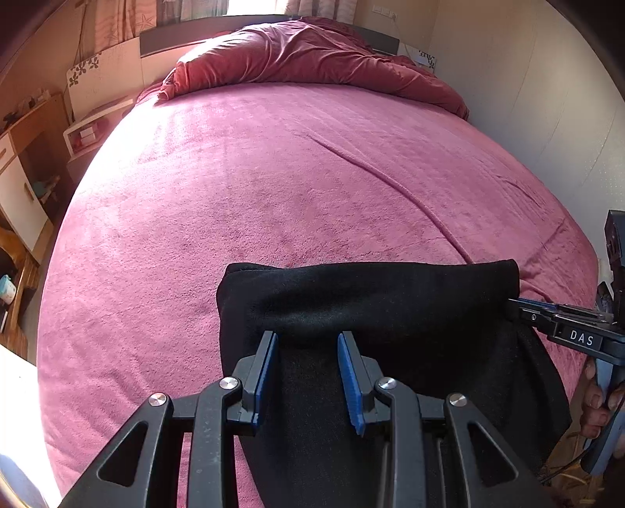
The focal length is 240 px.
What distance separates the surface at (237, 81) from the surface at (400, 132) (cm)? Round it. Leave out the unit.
62
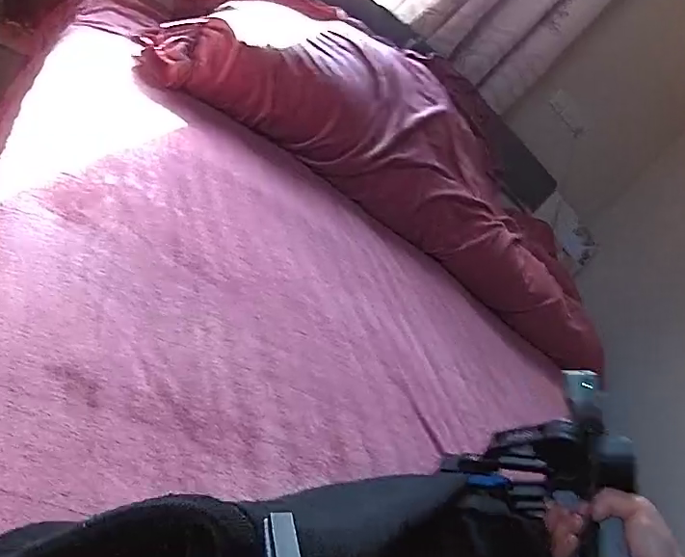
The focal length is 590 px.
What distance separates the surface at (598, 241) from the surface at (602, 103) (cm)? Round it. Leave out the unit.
69
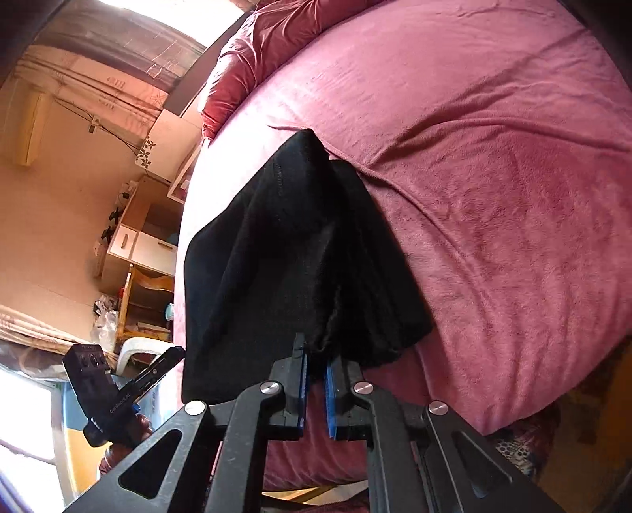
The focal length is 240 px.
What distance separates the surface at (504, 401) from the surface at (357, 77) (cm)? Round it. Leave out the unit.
46
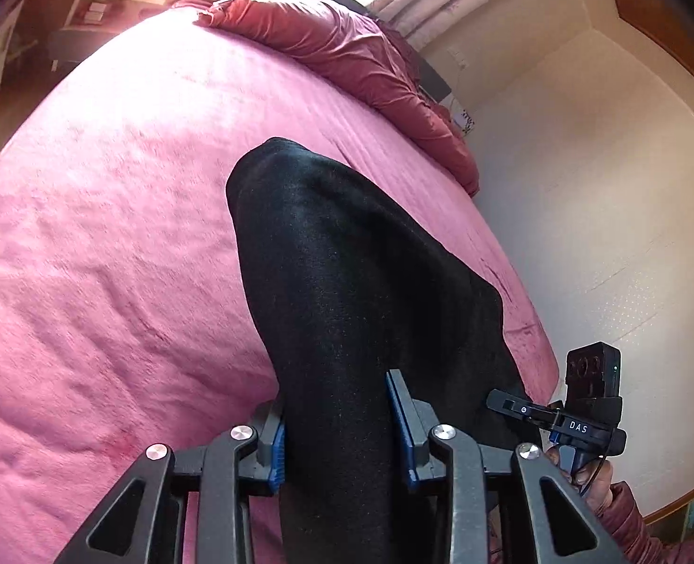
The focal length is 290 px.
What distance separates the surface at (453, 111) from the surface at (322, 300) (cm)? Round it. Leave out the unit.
248
